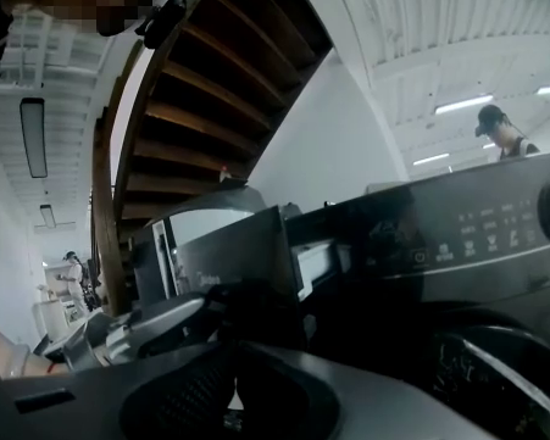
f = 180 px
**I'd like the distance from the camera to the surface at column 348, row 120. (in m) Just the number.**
1.625

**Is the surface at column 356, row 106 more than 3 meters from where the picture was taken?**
no

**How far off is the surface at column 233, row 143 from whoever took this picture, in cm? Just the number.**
160.4

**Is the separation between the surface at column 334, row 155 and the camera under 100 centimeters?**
no

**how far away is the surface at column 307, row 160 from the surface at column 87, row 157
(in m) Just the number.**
2.766

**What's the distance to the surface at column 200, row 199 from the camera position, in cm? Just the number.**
63.1

